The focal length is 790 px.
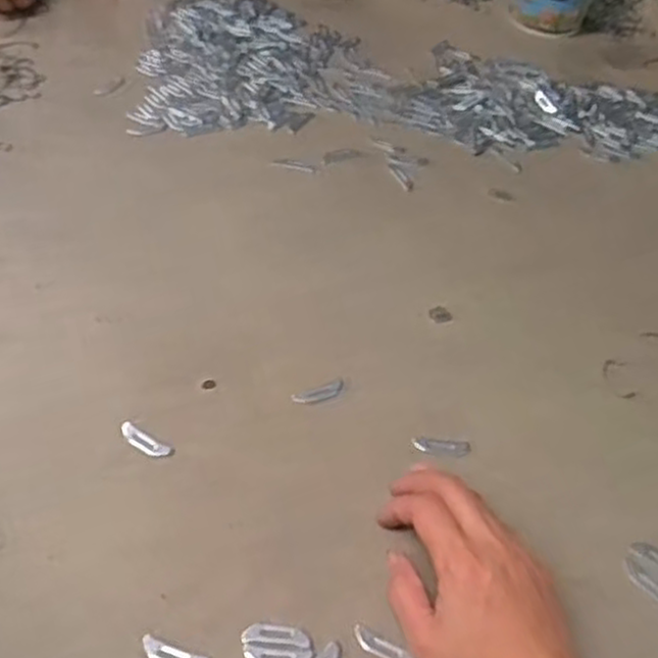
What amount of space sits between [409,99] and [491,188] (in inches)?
5.40

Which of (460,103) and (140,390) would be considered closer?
(140,390)

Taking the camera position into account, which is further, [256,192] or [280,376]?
[256,192]

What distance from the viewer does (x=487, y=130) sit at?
708 millimetres

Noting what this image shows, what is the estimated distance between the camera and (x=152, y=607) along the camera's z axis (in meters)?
0.433

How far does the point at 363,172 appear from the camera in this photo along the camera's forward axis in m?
0.666

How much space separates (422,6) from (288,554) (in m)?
0.640

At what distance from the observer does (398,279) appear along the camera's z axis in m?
0.595

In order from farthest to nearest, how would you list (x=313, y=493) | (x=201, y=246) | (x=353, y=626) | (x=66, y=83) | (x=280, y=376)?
(x=66, y=83) > (x=201, y=246) > (x=280, y=376) > (x=313, y=493) > (x=353, y=626)

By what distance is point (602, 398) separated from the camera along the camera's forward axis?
1.765 ft

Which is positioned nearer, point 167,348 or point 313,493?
point 313,493

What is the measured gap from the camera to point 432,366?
543 millimetres

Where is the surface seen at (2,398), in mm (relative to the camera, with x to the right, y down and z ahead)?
(-209, 44, 507)

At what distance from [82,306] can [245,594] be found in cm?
23.5

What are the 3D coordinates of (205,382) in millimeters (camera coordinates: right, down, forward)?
(-82, 34, 524)

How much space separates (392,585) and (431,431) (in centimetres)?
11.0

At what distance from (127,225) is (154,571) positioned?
273 mm

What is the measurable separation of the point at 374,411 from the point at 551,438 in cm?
11.5

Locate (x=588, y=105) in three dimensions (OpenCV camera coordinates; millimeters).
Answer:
(250, -215, 745)

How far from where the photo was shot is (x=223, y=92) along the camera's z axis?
72.1 cm

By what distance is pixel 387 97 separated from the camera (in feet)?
2.400

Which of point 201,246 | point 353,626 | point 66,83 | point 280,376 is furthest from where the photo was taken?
point 66,83

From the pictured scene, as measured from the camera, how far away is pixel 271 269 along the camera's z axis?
0.590m
